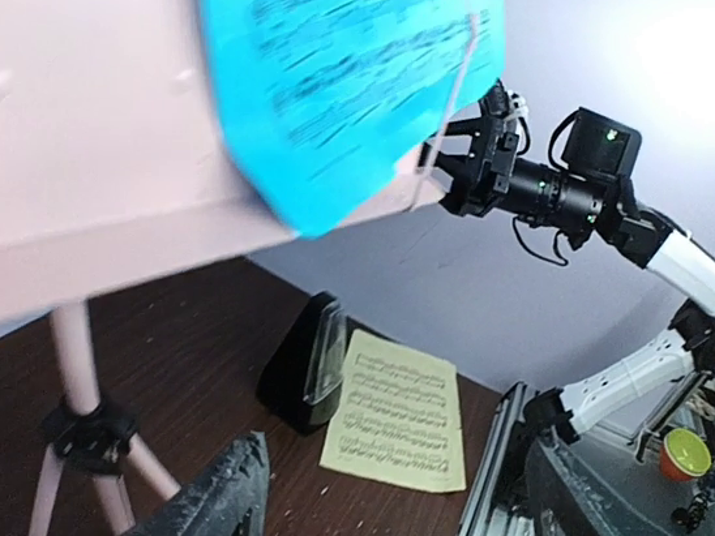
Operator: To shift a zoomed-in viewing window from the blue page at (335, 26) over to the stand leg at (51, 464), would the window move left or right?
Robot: left
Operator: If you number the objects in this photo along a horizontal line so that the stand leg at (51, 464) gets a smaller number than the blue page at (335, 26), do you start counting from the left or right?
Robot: left
